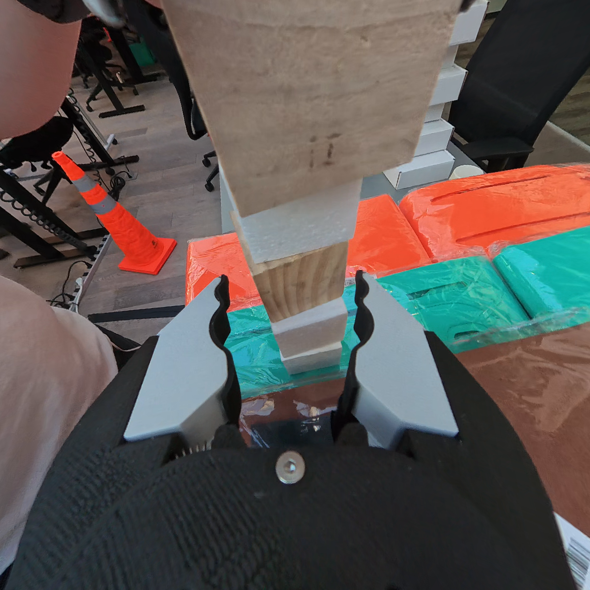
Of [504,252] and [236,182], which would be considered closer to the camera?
[236,182]

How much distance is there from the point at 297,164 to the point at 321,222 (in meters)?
0.046

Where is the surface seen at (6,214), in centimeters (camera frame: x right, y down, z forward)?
(-173.0, -48.1, 148.6)

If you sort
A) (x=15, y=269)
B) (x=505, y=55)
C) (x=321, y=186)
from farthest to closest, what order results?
(x=15, y=269) → (x=505, y=55) → (x=321, y=186)

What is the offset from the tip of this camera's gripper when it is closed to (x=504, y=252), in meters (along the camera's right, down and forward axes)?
(0.237, -0.035, 0.125)

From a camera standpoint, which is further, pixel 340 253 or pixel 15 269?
pixel 15 269

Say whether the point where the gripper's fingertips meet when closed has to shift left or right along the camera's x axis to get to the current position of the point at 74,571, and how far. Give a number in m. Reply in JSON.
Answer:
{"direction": "left", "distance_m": 0.033}

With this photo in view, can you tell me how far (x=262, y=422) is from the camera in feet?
0.561

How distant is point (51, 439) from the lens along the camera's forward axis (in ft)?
0.791

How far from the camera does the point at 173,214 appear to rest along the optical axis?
76.16 inches

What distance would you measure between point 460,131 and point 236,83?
145.8cm

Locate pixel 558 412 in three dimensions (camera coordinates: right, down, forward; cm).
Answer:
(16.3, 7.2, 15.3)

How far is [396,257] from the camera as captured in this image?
0.346 metres

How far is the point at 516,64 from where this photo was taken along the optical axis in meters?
0.851

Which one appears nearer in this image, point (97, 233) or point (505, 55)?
point (505, 55)

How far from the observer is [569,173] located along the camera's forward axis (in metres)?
0.386

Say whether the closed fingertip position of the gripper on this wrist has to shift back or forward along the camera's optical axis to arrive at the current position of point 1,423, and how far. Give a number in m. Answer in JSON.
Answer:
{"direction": "forward", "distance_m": 0.044}

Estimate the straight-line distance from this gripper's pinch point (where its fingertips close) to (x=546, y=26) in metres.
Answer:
1.296

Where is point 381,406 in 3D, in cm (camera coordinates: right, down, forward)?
(2.3, 3.0, 6.5)

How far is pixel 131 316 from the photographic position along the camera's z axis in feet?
4.794

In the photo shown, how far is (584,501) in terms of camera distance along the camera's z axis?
0.132 metres

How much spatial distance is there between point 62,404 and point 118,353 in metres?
0.146

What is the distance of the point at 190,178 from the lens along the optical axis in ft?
7.148

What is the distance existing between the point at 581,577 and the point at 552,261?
0.845ft

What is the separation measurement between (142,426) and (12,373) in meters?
0.252

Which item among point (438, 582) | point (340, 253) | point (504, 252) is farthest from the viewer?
point (504, 252)

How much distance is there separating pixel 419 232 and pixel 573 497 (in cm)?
32.8
